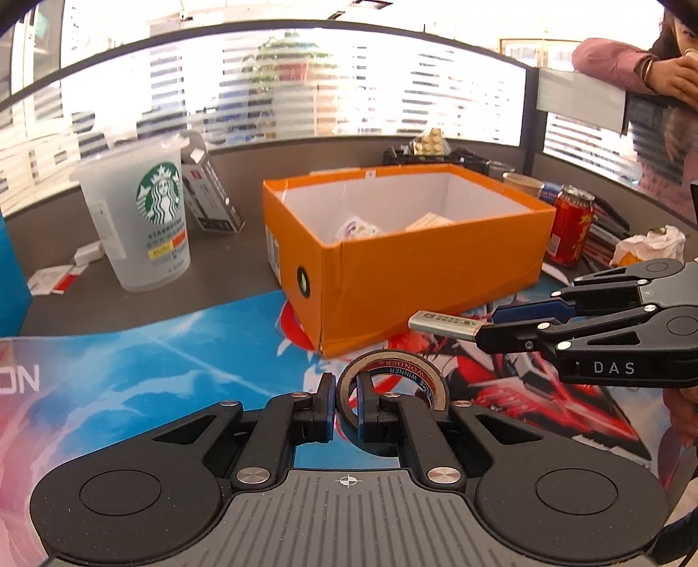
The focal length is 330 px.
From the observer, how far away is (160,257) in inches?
13.89

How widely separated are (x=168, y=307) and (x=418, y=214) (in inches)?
14.73

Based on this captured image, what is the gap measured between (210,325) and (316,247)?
15.7 cm

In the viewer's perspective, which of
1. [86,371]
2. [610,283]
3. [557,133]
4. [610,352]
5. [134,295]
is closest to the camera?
[610,352]

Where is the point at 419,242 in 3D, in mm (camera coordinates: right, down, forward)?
(53, -45, 244)

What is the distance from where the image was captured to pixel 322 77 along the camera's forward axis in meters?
0.458

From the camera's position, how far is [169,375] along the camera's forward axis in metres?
0.250

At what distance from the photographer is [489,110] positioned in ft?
1.940

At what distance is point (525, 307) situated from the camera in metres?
0.196

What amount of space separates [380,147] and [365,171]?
0.647 feet

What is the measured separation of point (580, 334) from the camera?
0.136 metres

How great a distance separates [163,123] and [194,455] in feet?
1.779

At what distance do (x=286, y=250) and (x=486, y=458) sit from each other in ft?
0.888

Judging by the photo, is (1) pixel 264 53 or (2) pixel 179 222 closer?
(2) pixel 179 222

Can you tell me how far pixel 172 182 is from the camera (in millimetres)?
328

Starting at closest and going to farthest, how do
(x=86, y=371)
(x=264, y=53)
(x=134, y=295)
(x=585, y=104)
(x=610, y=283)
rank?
(x=610, y=283) → (x=86, y=371) → (x=134, y=295) → (x=264, y=53) → (x=585, y=104)

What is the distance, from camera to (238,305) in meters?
0.335

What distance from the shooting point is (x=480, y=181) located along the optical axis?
41.6 cm

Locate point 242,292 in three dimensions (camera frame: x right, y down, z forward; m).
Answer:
(-0.123, -0.011, 0.360)

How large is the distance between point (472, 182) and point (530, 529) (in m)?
0.468

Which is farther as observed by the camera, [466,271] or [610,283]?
[466,271]

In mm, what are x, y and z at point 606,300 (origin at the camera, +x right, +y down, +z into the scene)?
(163, -1, 161)

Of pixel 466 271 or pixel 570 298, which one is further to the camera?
pixel 466 271
